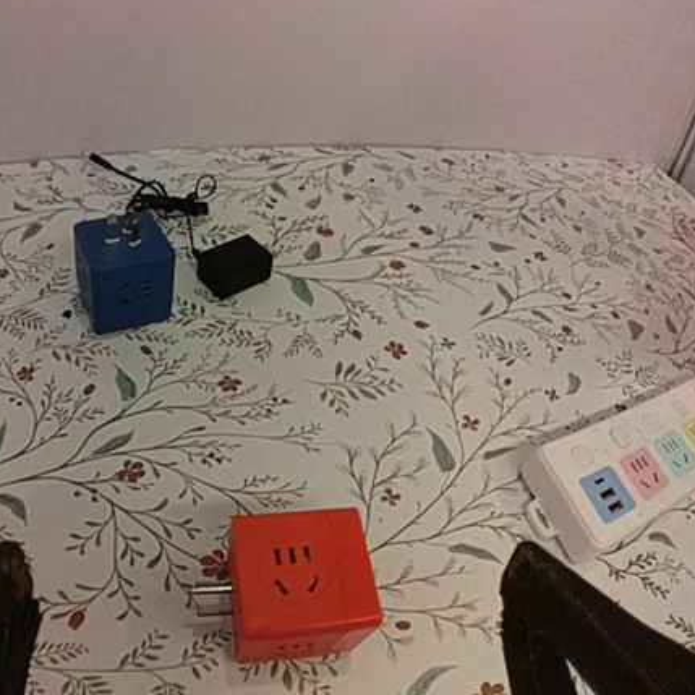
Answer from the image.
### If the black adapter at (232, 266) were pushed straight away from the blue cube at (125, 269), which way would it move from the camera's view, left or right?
right

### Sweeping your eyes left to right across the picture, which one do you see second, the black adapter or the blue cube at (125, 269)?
the black adapter

